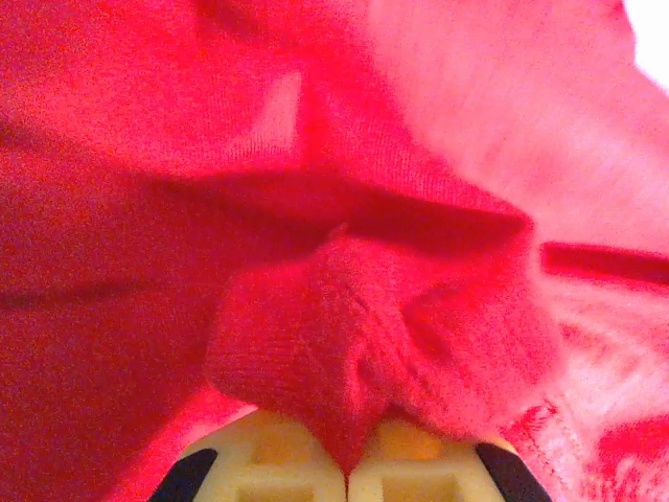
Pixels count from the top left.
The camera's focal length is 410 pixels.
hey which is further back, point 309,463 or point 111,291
Point 111,291 is the farther one.
